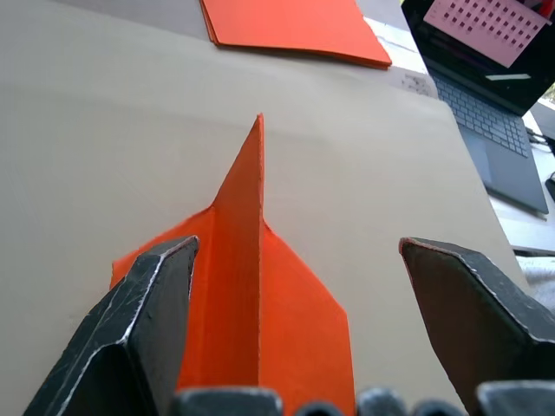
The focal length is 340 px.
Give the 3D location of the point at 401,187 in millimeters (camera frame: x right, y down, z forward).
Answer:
(81, -12, 224)

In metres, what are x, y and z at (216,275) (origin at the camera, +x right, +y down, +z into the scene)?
(-0.024, 0.027, 0.133)

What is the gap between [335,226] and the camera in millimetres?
184

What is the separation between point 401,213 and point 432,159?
2.87 inches

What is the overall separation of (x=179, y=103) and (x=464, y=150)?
0.234m

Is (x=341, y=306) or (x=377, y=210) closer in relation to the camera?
(x=341, y=306)

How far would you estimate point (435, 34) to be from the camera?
1.864ft

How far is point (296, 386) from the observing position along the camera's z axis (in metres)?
0.130

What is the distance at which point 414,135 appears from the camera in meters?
0.262

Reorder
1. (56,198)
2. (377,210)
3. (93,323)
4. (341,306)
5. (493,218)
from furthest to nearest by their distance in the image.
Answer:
(493,218) > (377,210) > (341,306) > (56,198) > (93,323)

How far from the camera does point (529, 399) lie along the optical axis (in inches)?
1.93

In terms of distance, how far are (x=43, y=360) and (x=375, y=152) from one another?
206 millimetres

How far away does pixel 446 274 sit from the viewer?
79mm

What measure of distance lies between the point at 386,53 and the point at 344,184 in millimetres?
155

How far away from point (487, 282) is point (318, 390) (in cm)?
9.2

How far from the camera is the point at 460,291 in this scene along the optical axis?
0.073 metres

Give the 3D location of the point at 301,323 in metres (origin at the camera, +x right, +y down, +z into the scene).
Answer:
(0.010, 0.050, 0.144)

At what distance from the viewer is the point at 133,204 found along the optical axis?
0.141m

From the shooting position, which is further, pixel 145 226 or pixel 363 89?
pixel 363 89

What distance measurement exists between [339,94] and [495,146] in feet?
1.641

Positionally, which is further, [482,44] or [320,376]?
[482,44]

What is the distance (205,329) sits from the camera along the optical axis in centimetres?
12.7

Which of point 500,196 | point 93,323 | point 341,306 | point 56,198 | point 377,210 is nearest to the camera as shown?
point 93,323
